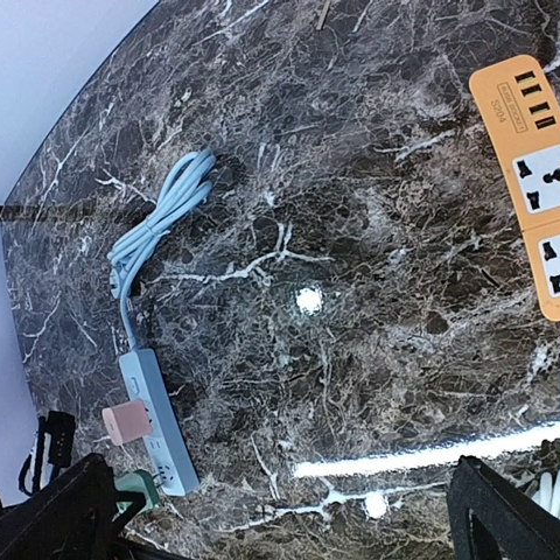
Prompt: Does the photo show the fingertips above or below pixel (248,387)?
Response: Below.

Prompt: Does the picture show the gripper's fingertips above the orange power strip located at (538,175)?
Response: No.

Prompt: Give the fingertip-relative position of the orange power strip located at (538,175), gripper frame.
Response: 5.8 inches right / 2.3 inches up / 5.4 inches forward.

